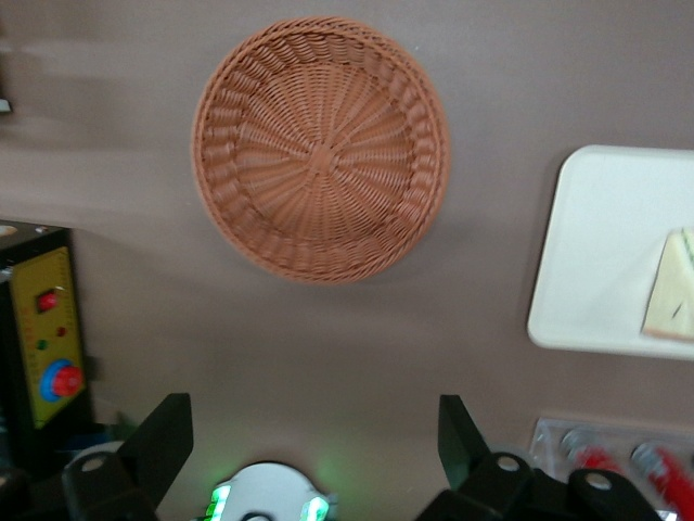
Guess how far the basket @ (319, 145) is from the lens. Measure in centimetres.

Roughly 50.6 centimetres from the viewpoint.

Estimate the true distance between pixel (246, 338) and the basket @ (319, 145). Measure in centimetres.

roughly 29.6 centimetres

Which sits closer to the camera, pixel (246, 338) or pixel (243, 249), in this frame?

Should be pixel (243, 249).

Pixel (34, 161) — depth? Measure in centimetres.

The camera is 55.2 centimetres from pixel (34, 161).

Figure out whether pixel (575, 22) or pixel (63, 256) is nearer the camera.

Pixel (575, 22) is closer to the camera.

camera to pixel (616, 183) distance pls
Measure in centimetres.

It's about 50.8 centimetres away.

